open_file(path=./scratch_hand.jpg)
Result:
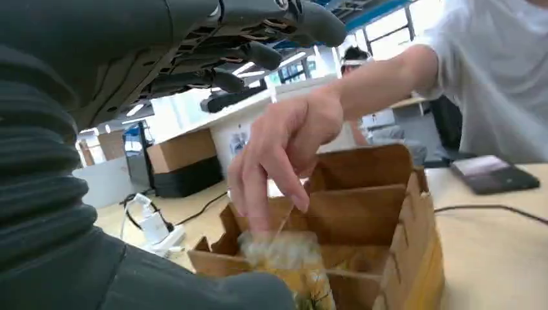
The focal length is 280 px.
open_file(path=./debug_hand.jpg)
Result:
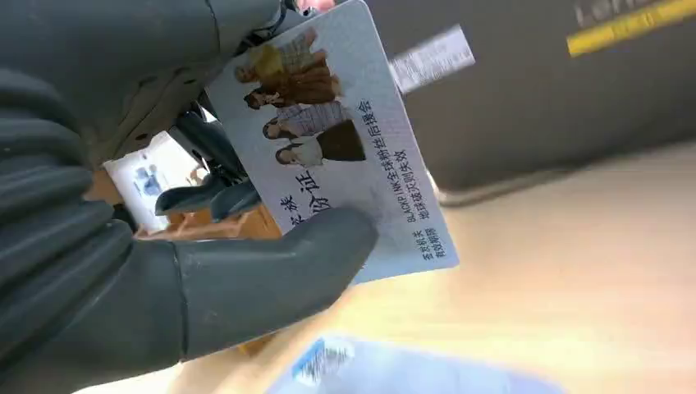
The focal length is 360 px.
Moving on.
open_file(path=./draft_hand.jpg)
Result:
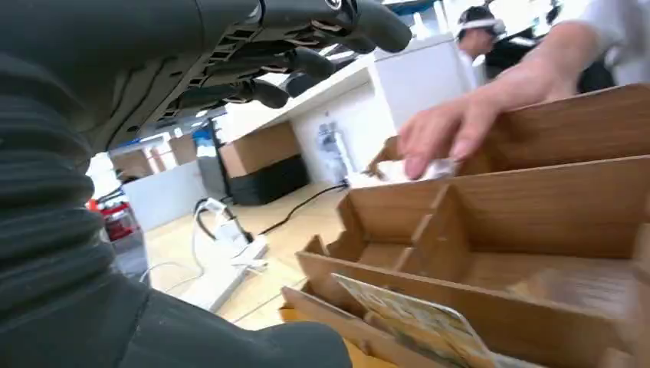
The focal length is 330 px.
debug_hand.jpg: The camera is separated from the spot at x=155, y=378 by 10 inches.
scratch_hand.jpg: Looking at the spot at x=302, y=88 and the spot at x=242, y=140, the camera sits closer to the spot at x=302, y=88.
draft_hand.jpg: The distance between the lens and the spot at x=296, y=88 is 31 inches.
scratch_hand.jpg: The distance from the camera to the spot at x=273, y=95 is 22 inches.
